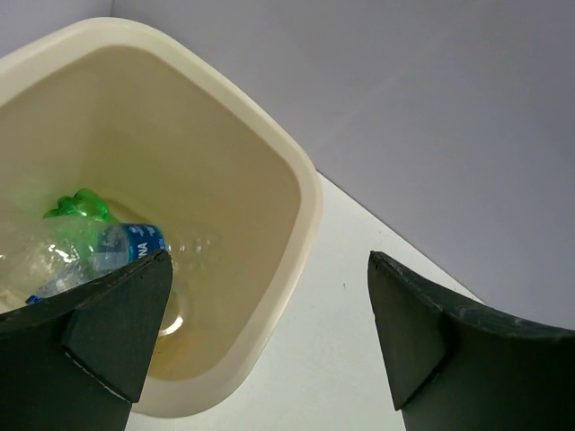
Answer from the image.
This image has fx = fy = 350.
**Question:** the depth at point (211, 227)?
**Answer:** 370 millimetres.

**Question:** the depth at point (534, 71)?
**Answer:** 394 millimetres.

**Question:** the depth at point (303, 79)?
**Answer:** 509 millimetres.

